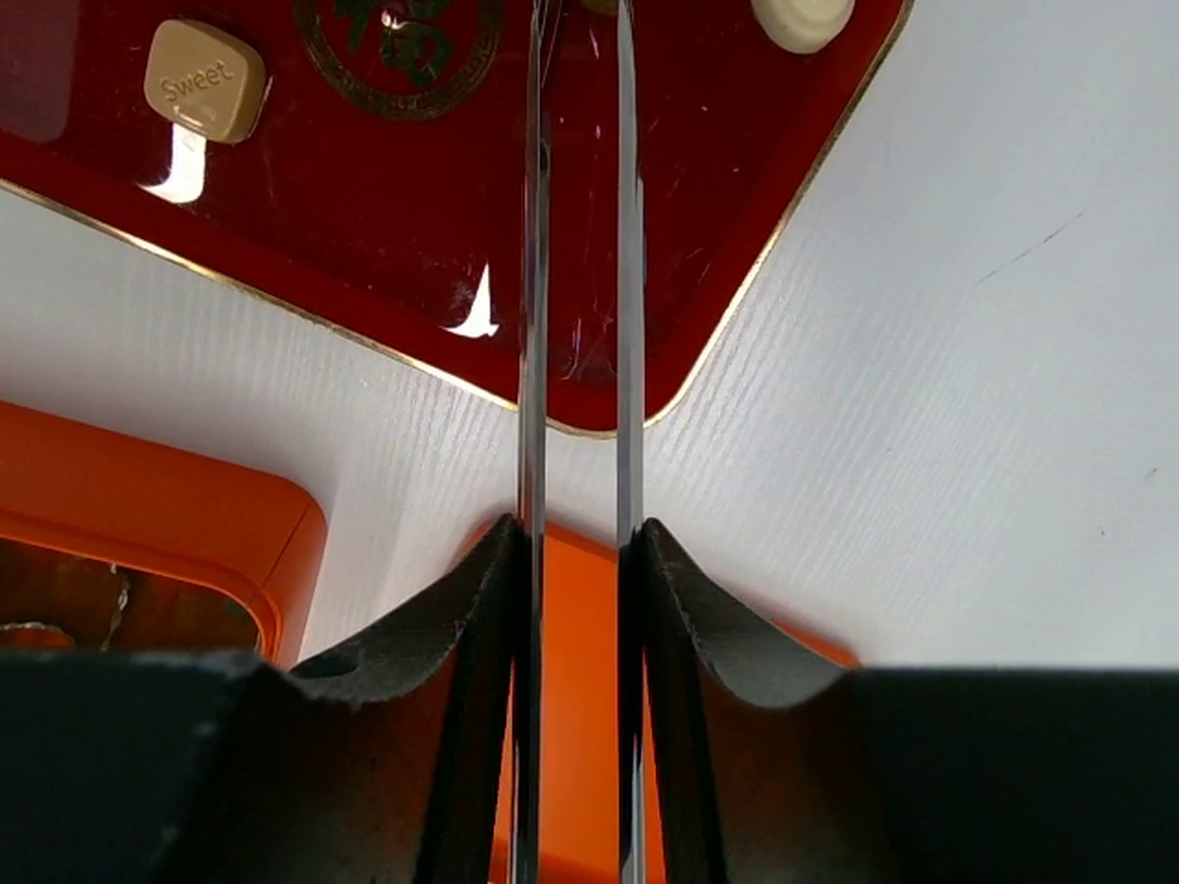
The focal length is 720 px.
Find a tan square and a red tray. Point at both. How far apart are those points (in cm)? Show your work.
Tan square: pixel (207, 78), depth ≈ 18.5 cm
Red tray: pixel (365, 207), depth ≈ 21.2 cm
Difference in the image plane ≈ 4.1 cm
Depth difference = 21.2 - 18.5 = 2.7 cm
Total distance = √(difference in the image plane² + depth difference²) = √(4.1² + 2.7²) = 4.9 cm
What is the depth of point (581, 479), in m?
0.257
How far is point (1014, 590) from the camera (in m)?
0.292
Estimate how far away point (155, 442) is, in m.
0.241
